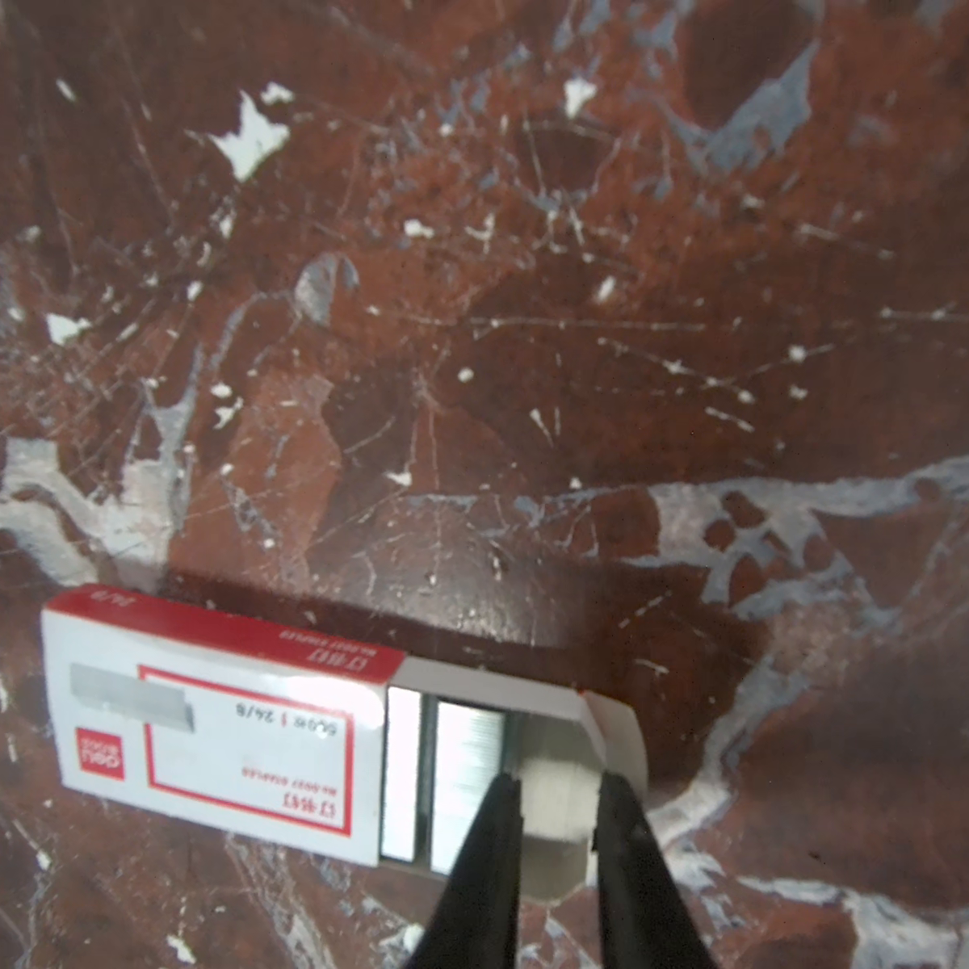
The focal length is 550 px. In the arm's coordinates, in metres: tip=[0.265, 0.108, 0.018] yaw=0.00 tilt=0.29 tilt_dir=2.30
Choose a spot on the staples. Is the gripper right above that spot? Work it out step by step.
Staples: at (467, 755)
Spot straight below the gripper: (547, 796)
Gap right in the image ≈ -0.015 m
Gap up in the image ≈ 0.005 m
Image right, in the arm's axes = (cos(yaw), sin(yaw)) = (cos(0.00), sin(0.00)) = (1.000, 0.000)
Image up, in the arm's axes = (-sin(yaw), cos(yaw)) = (0.000, 1.000)
Move = gap right * image right + gap up * image up = -0.015 * (1.000, 0.000) + 0.005 * (0.000, 1.000) = (-0.015, 0.005) m
Goal = tip + move = (0.265, 0.108) + (-0.015, 0.005) = (0.250, 0.113) m
Distance to move = sqrt((-0.015)^2 + 0.005^2) = 0.016 m
Lined up (within 0.02 m)? 0.016 < 0.02, so yes
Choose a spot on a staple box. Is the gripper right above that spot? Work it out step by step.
Staple box: at (216, 721)
Spot straight below the gripper: (547, 796)
Gap right in the image ≈ -0.063 m
Gap up in the image ≈ 0.007 m
Image right, in the arm's axes = (cos(yaw), sin(yaw)) = (cos(0.00), sin(0.00)) = (1.000, 0.000)
Image up, in the arm's axes = (-sin(yaw), cos(yaw)) = (0.000, 1.000)
Move = gap right * image right + gap up * image up = -0.063 * (1.000, 0.000) + 0.007 * (0.000, 1.000) = (-0.063, 0.007) m
Goal = tip + move = (0.265, 0.108) + (-0.063, 0.007) = (0.202, 0.115) m
Distance to move = sqrt((-0.063)^2 + 0.007^2) = 0.063 m
Lined up (within 0.02 m)? 0.063 >= 0.02, so no
